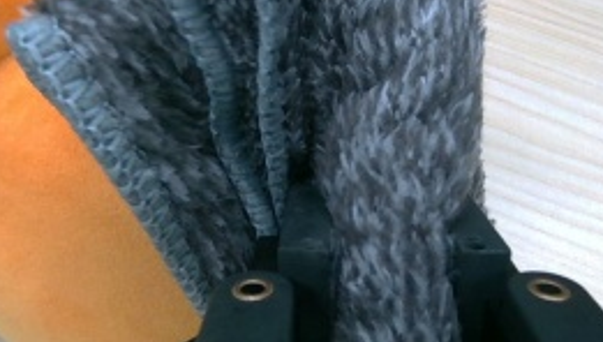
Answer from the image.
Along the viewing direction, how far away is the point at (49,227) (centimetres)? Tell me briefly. Approximately 9.9 centimeters.
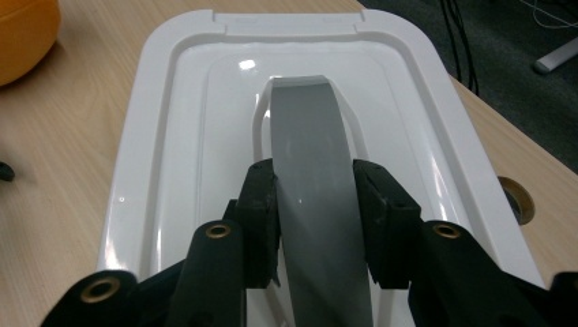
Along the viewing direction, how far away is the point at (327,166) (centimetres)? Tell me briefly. Approximately 9.5 centimeters.
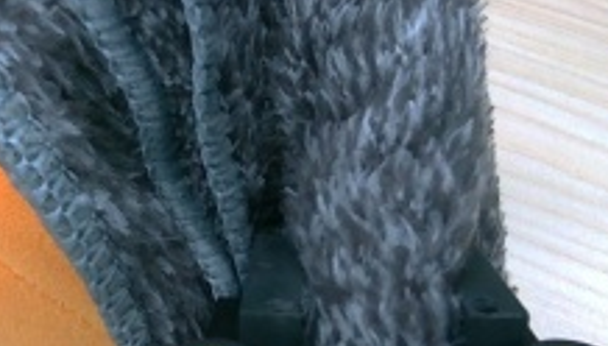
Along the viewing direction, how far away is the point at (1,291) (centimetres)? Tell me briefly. Approximately 10.3 centimeters.
